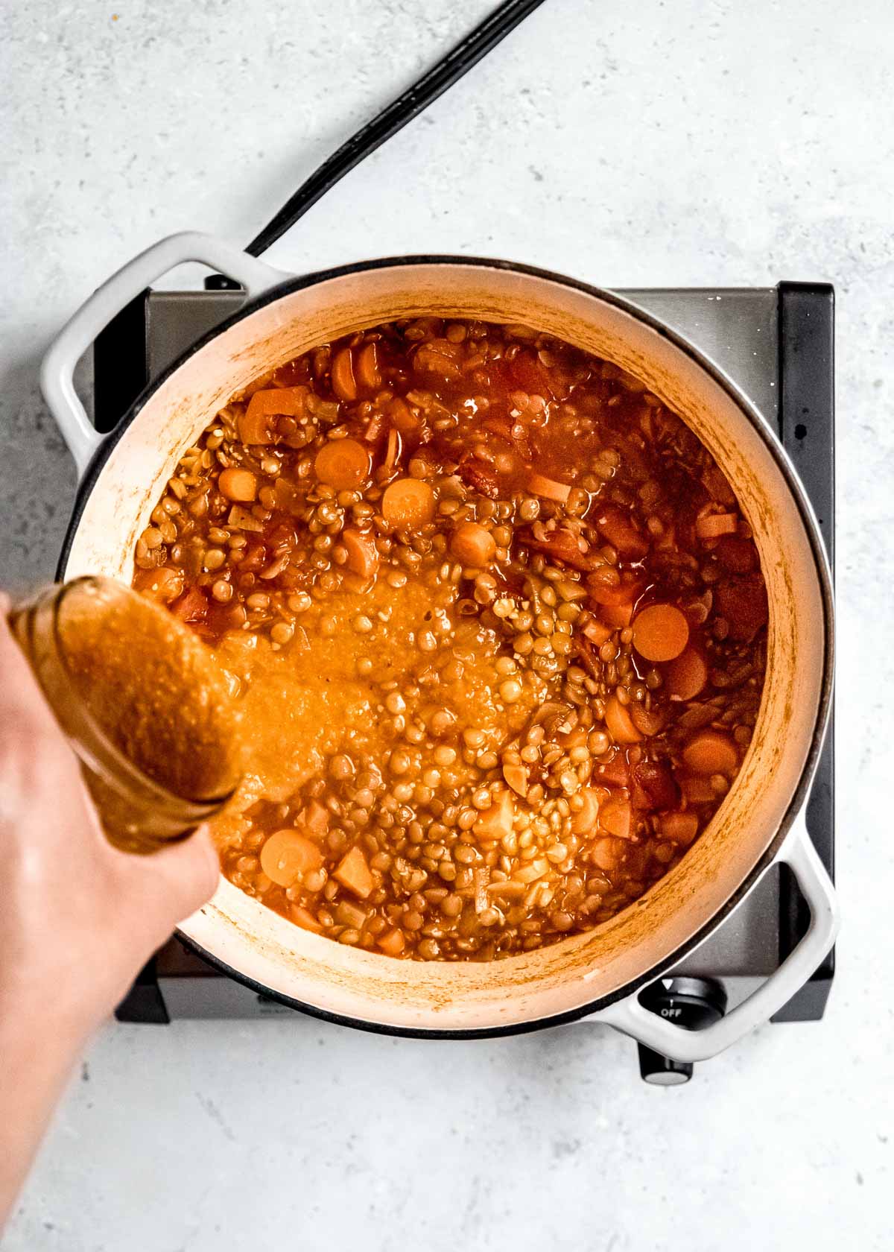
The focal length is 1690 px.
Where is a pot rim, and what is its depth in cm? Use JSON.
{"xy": [807, 528], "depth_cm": 58.0}
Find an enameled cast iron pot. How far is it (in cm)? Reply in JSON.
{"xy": [787, 672], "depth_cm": 61.9}
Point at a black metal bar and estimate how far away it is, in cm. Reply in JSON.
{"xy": [818, 484], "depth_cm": 63.0}
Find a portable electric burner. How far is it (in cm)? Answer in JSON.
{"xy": [801, 421], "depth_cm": 62.9}
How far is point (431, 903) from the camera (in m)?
0.65
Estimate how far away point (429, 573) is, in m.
0.65
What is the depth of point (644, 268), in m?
0.69
